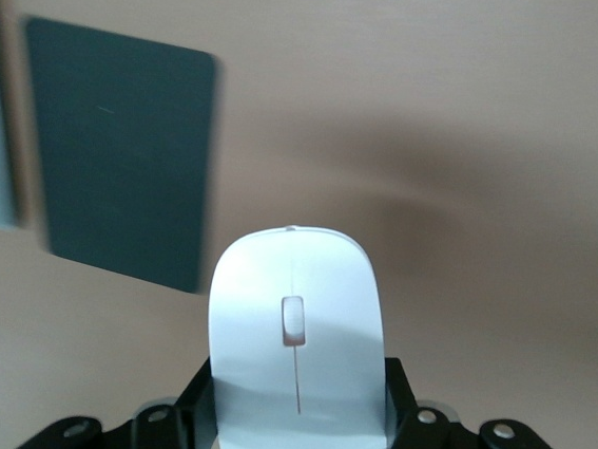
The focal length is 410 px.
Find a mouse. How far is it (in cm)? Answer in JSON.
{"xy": [296, 342], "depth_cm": 13.8}
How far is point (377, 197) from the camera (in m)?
0.31
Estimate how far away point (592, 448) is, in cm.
35.2
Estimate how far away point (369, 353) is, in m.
0.14
